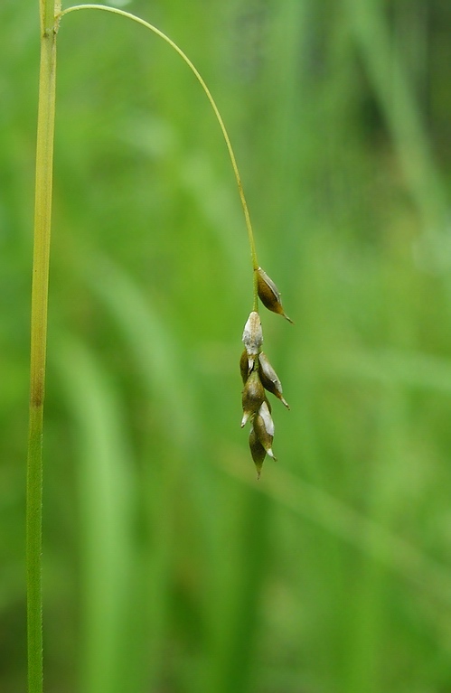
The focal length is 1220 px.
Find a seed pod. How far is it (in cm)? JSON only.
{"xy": [252, 396], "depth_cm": 8.2}
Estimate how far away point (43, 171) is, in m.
0.067
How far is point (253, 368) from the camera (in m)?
0.082
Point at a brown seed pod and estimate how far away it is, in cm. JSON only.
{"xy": [270, 379], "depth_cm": 8.2}
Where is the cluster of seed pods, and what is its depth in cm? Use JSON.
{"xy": [259, 376], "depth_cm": 8.3}
